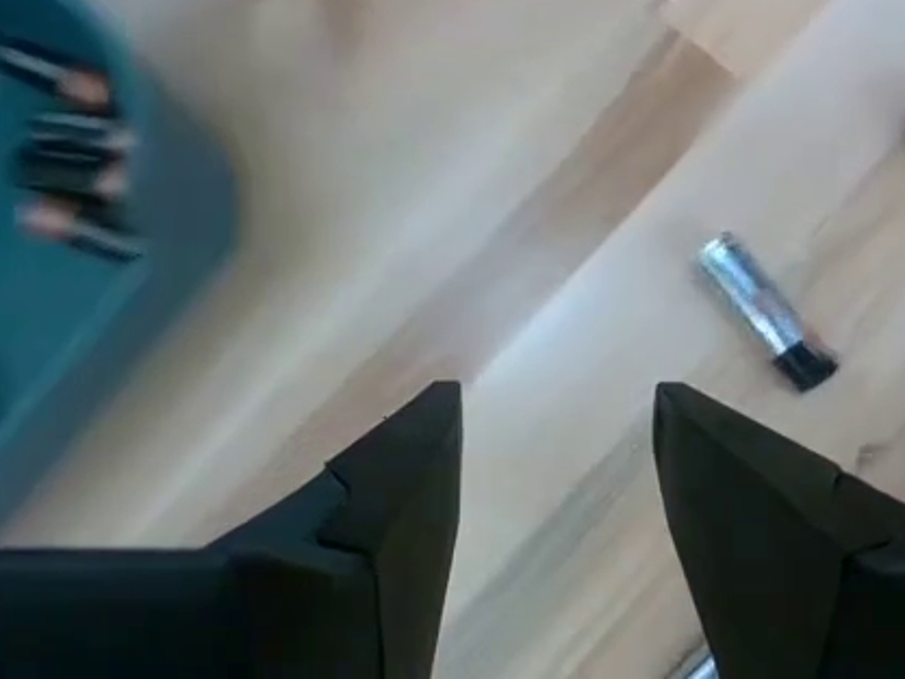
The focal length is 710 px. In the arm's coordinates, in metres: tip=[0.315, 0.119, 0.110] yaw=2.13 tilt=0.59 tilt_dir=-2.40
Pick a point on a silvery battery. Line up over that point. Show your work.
Silvery battery: at (767, 306)
Going straight down, the gripper lands at: (576, 438)
Gap right in the picture ≈ 0.056 m
Gap up in the picture ≈ 0.037 m
Picture right, in the arm's axes = (cos(yaw), sin(yaw)) = (cos(2.13), sin(2.13)) = (-0.531, 0.848)
Picture up, in the arm's axes = (-sin(yaw), cos(yaw)) = (-0.848, -0.531)
Move = gap right * picture right + gap up * picture up = 0.056 * (-0.531, 0.848) + 0.037 * (-0.848, -0.531) = (-0.061, 0.028) m
Goal = tip + move = (0.315, 0.119) + (-0.061, 0.028) = (0.254, 0.147) m
Distance to move = sqrt((-0.061)^2 + 0.028^2) = 0.067 m
Lined up to begin with (within 0.02 m)? 0.067 >= 0.02, so no
